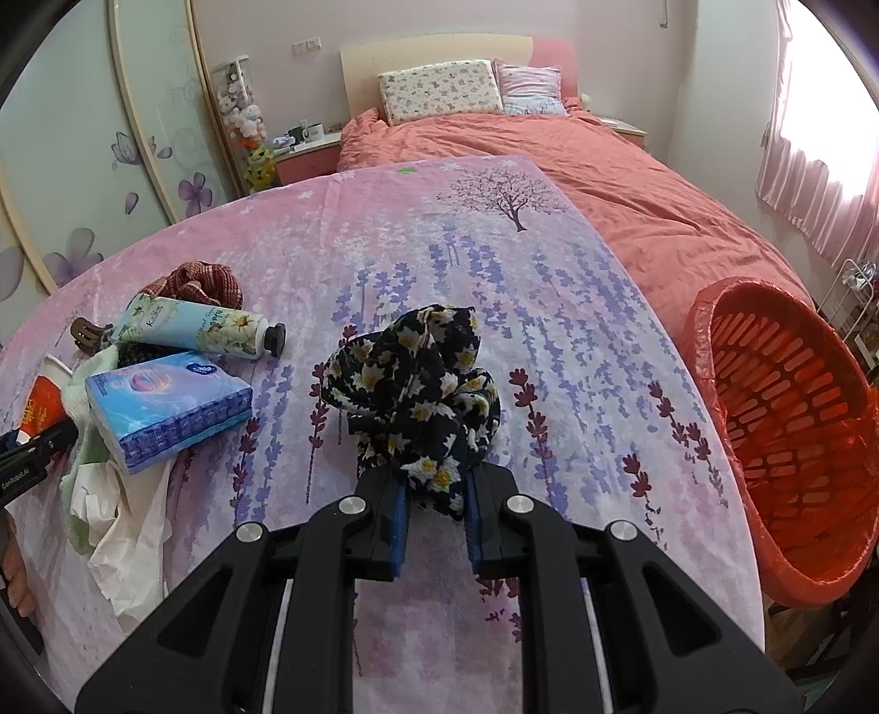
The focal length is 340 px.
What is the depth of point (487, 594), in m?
0.092
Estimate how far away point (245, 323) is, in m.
0.149
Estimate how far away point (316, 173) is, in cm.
159.5
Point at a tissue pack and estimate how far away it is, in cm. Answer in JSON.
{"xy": [171, 410], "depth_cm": 10.0}
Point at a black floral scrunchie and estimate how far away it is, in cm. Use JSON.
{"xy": [423, 396], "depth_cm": 9.8}
